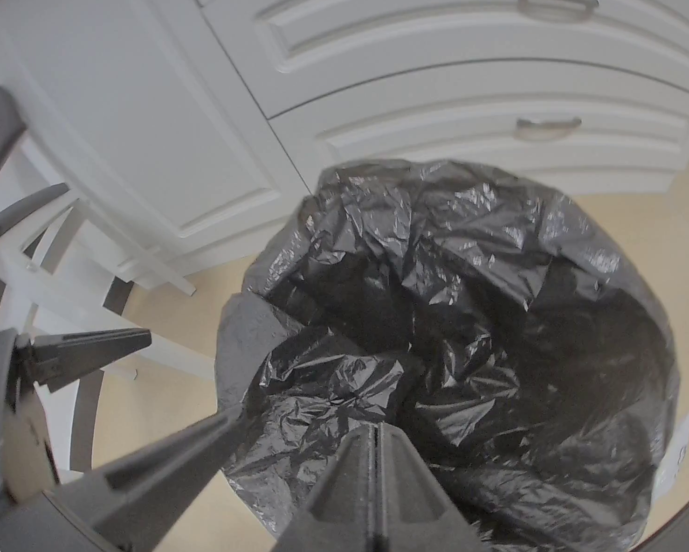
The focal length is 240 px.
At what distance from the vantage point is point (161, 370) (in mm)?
517

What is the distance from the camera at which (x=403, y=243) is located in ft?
0.48

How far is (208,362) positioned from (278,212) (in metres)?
0.30

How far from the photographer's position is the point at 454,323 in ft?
0.54

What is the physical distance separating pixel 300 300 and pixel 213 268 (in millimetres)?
588

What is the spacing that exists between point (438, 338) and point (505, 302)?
0.06 m

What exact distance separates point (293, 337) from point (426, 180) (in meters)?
0.12

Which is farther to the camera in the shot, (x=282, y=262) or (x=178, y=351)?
(x=178, y=351)

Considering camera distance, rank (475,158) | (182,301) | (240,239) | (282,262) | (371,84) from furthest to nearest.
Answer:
(182,301)
(240,239)
(475,158)
(371,84)
(282,262)

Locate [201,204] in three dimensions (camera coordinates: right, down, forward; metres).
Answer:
(-0.289, -0.147, 0.450)

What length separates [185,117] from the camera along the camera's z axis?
30.2cm

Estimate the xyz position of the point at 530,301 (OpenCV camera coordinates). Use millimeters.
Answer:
(106, 13, 114)

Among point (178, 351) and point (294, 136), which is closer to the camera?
point (178, 351)

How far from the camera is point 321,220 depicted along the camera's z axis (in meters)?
0.16

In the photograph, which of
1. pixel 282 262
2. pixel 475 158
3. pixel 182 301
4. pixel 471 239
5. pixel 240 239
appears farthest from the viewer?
pixel 182 301

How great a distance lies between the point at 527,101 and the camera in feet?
0.79

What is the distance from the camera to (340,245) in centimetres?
15.7

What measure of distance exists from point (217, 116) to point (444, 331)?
0.41 meters

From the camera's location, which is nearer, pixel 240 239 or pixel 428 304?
pixel 428 304

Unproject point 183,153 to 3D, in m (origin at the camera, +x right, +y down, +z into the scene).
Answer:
(-0.275, -0.211, 0.354)

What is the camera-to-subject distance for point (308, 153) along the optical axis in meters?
0.36

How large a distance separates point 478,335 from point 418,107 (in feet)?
0.99

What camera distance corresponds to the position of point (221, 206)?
0.46 metres
